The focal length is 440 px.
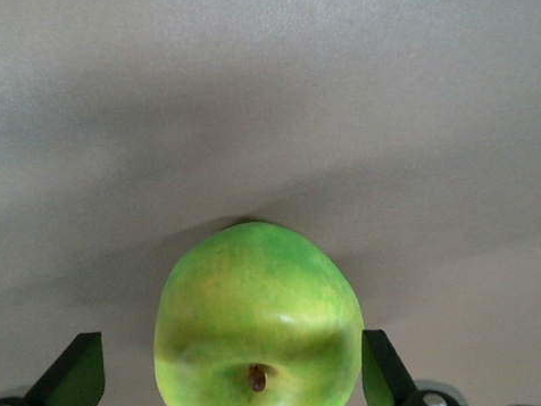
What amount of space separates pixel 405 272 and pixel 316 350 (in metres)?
0.084

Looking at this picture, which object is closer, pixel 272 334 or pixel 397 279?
pixel 272 334

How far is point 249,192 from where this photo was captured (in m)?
0.196

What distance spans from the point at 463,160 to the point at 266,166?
0.087 metres

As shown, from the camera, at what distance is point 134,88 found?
6.99 inches

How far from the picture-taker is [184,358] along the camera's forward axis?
14.7 cm

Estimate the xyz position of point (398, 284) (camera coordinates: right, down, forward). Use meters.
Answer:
(0.062, 0.039, 0.216)

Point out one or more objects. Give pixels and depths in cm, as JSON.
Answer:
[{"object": "apple", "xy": [257, 331], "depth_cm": 14.3}]

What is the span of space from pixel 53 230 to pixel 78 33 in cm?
8.8

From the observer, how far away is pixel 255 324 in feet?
0.471

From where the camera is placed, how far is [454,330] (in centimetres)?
22.7

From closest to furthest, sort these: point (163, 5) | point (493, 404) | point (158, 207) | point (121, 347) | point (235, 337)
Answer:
point (235, 337)
point (163, 5)
point (158, 207)
point (121, 347)
point (493, 404)

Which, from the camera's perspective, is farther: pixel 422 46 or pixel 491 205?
pixel 491 205

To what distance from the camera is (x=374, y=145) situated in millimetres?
191

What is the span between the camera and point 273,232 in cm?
17.9

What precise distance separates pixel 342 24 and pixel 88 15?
0.101 m

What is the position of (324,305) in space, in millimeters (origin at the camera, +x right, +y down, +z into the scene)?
(18, 35, 153)

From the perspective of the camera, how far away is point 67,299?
0.694 feet
